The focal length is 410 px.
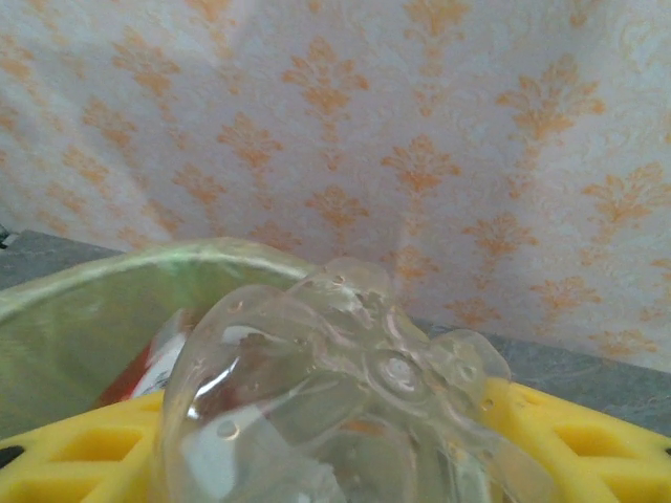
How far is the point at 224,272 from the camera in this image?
0.667 feet

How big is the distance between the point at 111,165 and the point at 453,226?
1.139ft

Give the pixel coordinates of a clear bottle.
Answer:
(345, 377)

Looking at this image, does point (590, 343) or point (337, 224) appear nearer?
point (337, 224)

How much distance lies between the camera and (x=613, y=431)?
0.067m

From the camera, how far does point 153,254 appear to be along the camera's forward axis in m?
0.199

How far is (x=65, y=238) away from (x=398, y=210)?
0.515 metres

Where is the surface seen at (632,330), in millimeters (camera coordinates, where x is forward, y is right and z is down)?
(383, 276, 78)

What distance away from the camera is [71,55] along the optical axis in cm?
32.1

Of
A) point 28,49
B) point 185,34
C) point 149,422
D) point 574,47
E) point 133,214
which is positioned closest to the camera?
point 149,422

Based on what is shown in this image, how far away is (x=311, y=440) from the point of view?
0.061m

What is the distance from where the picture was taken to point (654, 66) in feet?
0.693

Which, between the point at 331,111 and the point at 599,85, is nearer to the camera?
the point at 599,85

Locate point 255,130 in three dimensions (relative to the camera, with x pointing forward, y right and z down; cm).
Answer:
(32.7, -6.7, -9.4)

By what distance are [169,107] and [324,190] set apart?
14.4 cm

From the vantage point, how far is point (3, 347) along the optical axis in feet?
0.614

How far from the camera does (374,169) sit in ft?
1.057

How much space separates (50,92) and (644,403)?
0.630 meters
